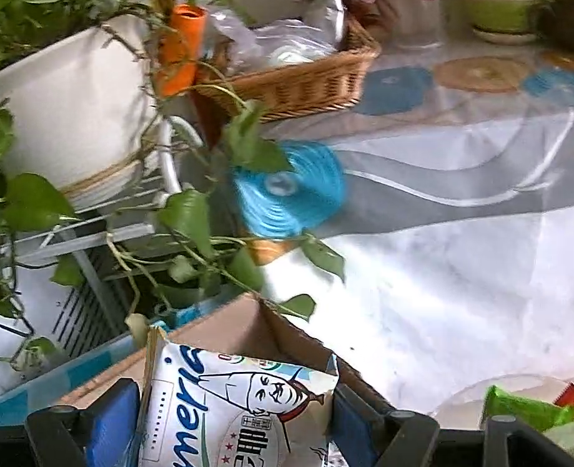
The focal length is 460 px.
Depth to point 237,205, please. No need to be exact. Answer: Roughly 17 inches from the viewpoint.
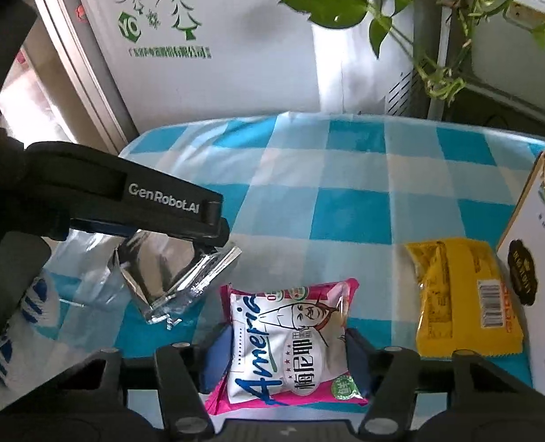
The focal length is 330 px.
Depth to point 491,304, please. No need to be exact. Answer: Roughly 6 inches from the viewpoint.
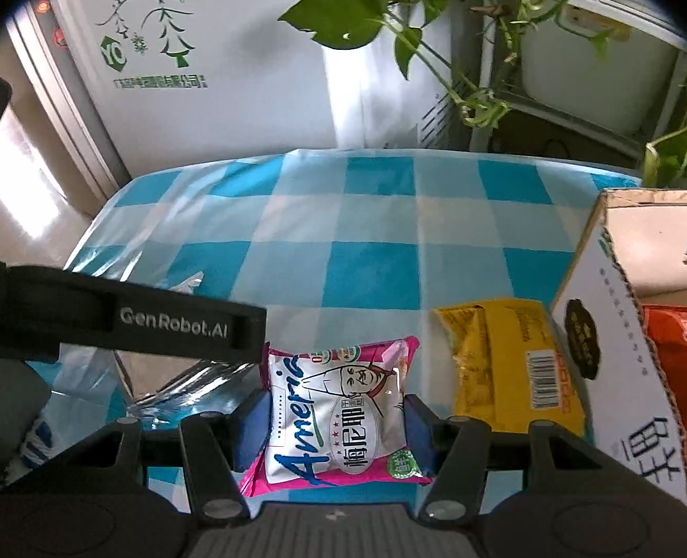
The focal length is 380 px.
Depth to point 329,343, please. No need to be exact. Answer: Roughly 8 inches from the viewpoint.
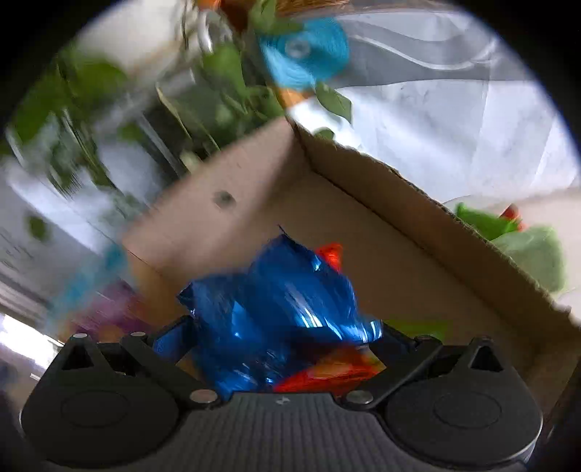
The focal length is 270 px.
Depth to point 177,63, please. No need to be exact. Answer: Roughly 9 inches from the viewpoint.
